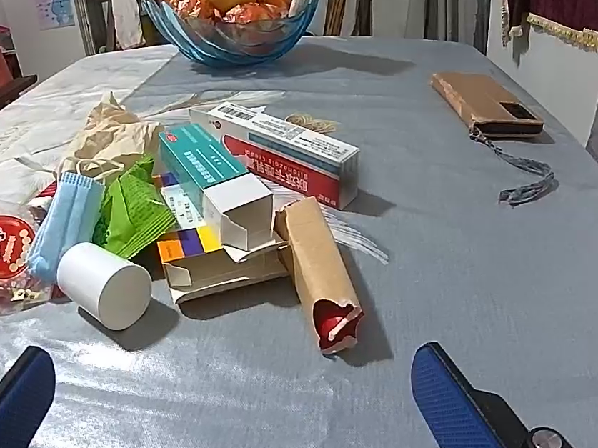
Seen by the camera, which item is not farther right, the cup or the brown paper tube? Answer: The cup.
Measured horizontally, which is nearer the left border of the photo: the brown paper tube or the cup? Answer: The cup.
